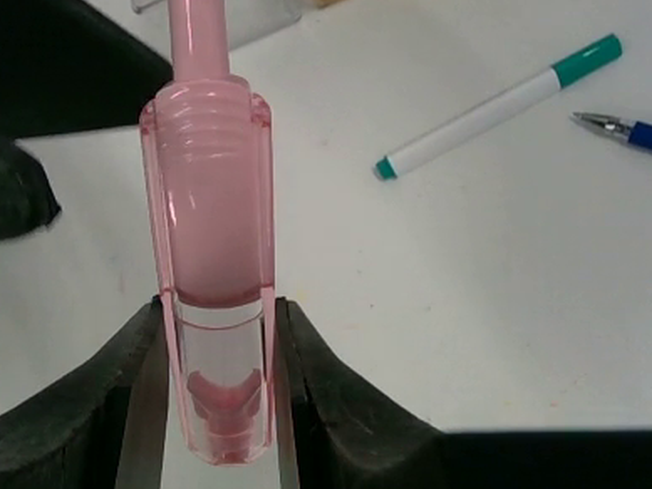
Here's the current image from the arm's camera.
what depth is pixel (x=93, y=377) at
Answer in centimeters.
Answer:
9.6
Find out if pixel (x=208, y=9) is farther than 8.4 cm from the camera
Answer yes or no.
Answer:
yes
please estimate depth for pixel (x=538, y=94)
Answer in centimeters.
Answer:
32.1
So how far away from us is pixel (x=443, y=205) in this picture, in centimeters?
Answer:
32.5
